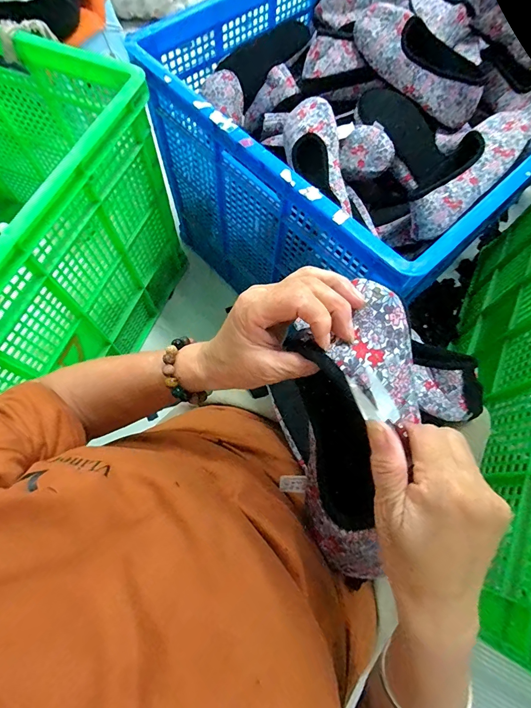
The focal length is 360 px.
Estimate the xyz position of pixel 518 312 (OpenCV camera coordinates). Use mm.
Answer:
(530, -89, 764)

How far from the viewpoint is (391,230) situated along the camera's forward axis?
2.194 ft

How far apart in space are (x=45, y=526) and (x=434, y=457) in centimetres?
21.6

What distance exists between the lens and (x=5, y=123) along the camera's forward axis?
2.726 ft

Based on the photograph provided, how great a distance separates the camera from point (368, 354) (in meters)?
0.24

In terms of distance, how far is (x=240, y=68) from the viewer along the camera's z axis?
0.93 metres

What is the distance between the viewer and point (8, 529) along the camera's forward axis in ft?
0.58

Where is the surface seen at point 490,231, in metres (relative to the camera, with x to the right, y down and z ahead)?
(0.773, -0.425, 1.243)

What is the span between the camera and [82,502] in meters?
0.20

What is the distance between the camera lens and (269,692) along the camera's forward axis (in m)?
0.21

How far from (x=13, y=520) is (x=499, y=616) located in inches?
21.68

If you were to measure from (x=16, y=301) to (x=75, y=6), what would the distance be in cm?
104.7

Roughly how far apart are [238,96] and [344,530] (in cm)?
84.8

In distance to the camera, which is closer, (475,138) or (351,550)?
(351,550)

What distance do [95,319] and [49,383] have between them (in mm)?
435

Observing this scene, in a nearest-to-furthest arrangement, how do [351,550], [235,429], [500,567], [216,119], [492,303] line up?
[351,550] < [235,429] < [500,567] < [216,119] < [492,303]

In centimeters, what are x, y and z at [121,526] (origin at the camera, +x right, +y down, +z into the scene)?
(-8.6, 10.3, 21.8)

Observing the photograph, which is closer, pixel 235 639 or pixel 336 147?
pixel 235 639

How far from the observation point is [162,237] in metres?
0.90

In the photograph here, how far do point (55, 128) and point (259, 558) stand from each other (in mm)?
932

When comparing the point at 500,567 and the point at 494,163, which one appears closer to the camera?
the point at 500,567

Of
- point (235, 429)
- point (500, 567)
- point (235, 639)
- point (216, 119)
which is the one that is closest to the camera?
point (235, 639)

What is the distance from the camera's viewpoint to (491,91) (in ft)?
2.29
